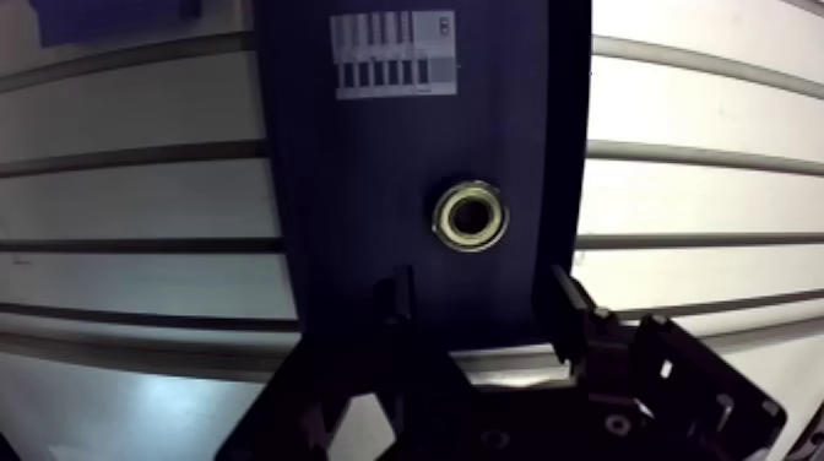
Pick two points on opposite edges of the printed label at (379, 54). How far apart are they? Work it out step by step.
Real size ≈ 5.0 cm
Edges: (332, 57), (455, 51)
Size in pixels = √((455 - 332)² + (57 - 51)²) = 123 px
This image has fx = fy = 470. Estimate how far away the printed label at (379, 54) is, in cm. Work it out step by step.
Distance from the camera = focal length · real size / size in pixels = 470 · 5.0 / 123 = 19.1 cm
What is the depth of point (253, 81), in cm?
19.2
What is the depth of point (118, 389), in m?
0.260
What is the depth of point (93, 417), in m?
0.276
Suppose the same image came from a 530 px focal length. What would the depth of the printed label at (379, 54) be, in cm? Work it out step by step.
Distance from the camera = focal length · real size / size in pixels = 530 · 5.0 / 123 = 21.5 cm
